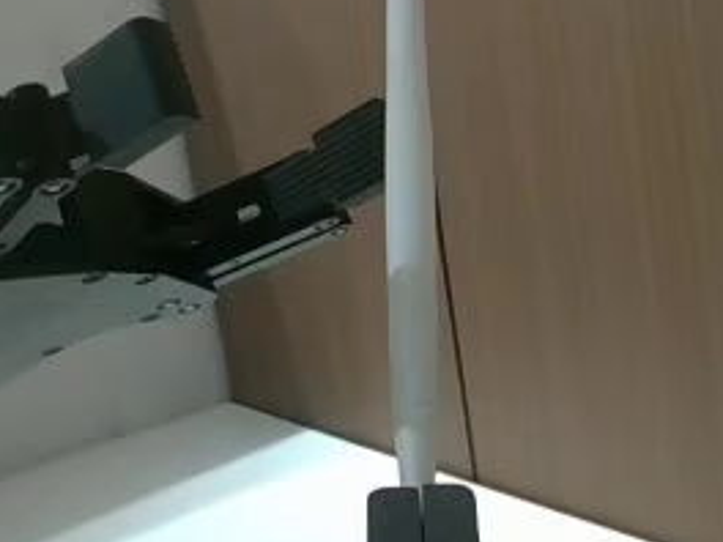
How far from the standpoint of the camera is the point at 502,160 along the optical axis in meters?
0.684

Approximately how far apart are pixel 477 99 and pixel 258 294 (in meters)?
0.369

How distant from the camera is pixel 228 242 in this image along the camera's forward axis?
0.824ft

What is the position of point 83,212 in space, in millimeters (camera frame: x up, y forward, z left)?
(12, 218, 56)

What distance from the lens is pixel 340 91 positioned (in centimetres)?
80.7

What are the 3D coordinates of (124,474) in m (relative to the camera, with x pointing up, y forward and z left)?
(-0.175, 0.921, 0.203)

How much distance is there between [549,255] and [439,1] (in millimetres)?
179

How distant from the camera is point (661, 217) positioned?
59.2 cm

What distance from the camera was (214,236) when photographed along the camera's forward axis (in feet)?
0.825

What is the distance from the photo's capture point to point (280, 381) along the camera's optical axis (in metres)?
1.000

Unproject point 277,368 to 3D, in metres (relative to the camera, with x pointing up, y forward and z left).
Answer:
(-0.090, 0.998, 0.077)

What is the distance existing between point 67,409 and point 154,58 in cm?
87.6

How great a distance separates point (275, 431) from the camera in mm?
960

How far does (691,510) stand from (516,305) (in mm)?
168

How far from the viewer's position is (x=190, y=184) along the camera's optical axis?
1035mm

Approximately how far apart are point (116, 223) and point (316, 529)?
0.557 meters

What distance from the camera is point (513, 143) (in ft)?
2.200

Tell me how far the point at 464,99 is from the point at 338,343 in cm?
27.9
